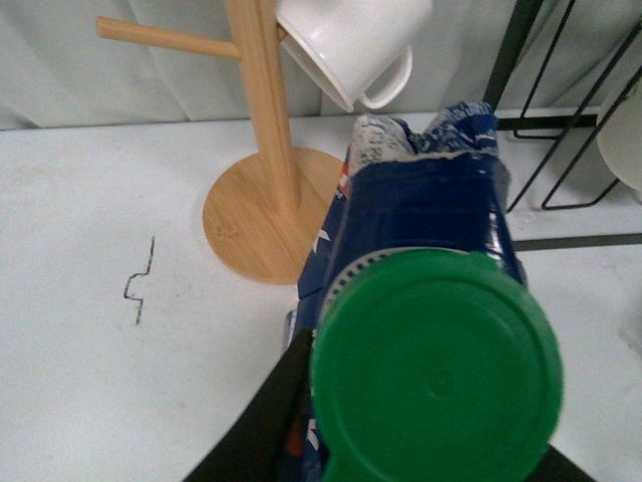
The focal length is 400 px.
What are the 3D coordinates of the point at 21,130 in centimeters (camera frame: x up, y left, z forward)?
(11.1, 28.3, 37.5)

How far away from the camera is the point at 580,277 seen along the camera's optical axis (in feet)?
0.92

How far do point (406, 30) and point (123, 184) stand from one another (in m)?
0.26

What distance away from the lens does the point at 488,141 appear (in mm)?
66

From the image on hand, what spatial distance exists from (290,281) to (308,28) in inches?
6.03

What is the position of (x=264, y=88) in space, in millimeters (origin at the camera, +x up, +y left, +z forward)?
(81, 29, 203)

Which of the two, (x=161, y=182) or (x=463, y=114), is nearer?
(x=463, y=114)

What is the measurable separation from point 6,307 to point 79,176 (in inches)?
4.84

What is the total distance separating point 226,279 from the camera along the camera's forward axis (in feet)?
0.94

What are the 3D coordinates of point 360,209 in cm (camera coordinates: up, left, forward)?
(0.6, -0.6, 6.1)

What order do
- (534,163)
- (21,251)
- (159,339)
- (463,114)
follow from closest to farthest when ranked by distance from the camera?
(463,114), (159,339), (21,251), (534,163)

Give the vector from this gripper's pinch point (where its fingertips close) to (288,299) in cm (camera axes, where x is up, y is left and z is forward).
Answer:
(-1.4, 3.1, 17.2)

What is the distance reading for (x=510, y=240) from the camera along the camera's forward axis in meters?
0.05

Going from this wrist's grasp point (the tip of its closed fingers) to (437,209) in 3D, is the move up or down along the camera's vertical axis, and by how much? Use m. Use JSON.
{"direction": "up", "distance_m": 0.026}

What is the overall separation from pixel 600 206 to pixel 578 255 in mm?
52

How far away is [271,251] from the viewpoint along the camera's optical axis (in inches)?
11.06

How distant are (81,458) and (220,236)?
156 millimetres

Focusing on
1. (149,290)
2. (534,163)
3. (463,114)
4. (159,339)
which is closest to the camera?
(463,114)

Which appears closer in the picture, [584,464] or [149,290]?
[584,464]

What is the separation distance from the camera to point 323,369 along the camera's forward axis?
0.05 m

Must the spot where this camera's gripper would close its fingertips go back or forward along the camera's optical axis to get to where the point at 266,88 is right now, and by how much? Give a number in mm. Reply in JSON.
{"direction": "forward", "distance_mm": 102}

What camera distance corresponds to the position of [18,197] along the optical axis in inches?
13.15

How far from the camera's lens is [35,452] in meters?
0.23

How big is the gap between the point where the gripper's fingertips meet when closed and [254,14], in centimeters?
14.7

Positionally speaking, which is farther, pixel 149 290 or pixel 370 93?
pixel 149 290

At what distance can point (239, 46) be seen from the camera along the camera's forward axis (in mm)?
185

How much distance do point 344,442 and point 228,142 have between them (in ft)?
1.11
